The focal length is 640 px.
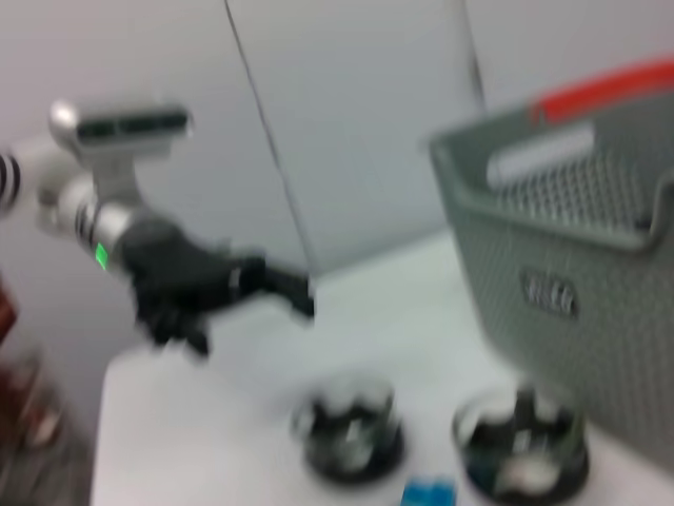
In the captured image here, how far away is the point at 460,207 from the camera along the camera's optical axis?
491 millimetres

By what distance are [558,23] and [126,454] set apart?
0.633 meters

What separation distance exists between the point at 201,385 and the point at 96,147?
10.58 inches

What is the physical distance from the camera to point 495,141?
1.834 ft

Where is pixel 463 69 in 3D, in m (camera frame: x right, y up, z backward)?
(0.167, 0.258, -0.888)

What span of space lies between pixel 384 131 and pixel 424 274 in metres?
0.258

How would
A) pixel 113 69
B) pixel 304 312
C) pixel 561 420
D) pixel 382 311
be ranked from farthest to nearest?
1. pixel 113 69
2. pixel 382 311
3. pixel 304 312
4. pixel 561 420

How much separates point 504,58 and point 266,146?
1.091 feet

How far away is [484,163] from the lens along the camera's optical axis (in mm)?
560

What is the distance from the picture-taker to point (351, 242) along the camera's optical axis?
936 mm

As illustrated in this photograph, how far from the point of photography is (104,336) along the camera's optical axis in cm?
91.9

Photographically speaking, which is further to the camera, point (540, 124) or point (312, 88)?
point (312, 88)

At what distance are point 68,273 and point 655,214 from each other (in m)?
0.792

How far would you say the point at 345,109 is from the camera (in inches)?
34.75

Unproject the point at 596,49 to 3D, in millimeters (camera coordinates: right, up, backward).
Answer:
(291, 238, -742)

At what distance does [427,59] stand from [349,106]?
124 mm

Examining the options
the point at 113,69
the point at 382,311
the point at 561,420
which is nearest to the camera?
the point at 561,420

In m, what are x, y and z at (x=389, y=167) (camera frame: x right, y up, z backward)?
(0.065, 0.127, -0.914)

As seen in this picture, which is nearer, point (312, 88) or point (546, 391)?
point (546, 391)

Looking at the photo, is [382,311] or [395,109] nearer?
[382,311]

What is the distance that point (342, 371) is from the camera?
591 millimetres

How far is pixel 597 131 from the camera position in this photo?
583mm

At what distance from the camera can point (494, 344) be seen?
1.784ft
